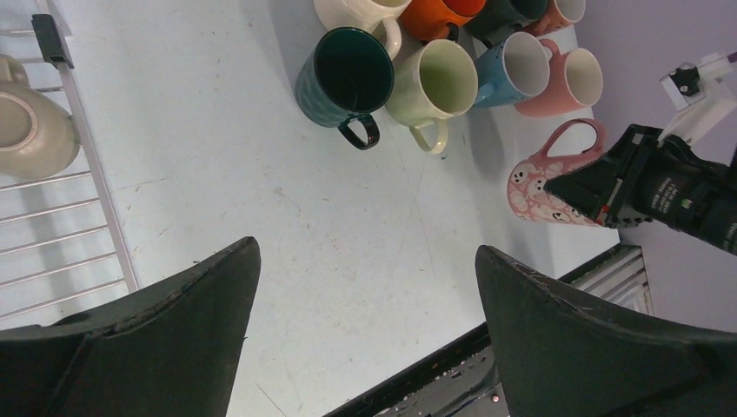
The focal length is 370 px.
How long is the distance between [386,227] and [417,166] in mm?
96

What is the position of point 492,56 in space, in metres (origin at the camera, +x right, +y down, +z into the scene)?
(0.151, -0.190, 0.462)

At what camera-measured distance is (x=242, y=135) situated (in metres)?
0.406

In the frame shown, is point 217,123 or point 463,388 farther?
point 463,388

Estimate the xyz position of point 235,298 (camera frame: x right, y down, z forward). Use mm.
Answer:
(-45, 30, 125)

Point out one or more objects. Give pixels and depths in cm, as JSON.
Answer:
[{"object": "blue cup", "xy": [521, 69], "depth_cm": 47.8}, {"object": "plain pink cup", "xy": [570, 82], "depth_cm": 51.9}, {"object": "dark green cup", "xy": [346, 77], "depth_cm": 45.8}, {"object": "pale yellow-green cup", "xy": [440, 84], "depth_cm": 48.1}]

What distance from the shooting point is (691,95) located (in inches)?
12.46

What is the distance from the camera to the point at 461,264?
1.762ft

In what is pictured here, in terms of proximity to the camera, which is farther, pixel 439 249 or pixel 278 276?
pixel 439 249

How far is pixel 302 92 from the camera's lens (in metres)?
0.404

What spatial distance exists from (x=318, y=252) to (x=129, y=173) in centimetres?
20.9

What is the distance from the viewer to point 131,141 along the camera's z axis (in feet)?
1.180

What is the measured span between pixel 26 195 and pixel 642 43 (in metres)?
0.864

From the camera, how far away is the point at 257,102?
41.5cm

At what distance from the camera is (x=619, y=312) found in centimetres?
7.9

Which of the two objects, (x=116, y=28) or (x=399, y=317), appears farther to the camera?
(x=399, y=317)

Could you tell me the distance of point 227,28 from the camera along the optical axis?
40.3 centimetres

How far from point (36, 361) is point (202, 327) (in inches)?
1.94
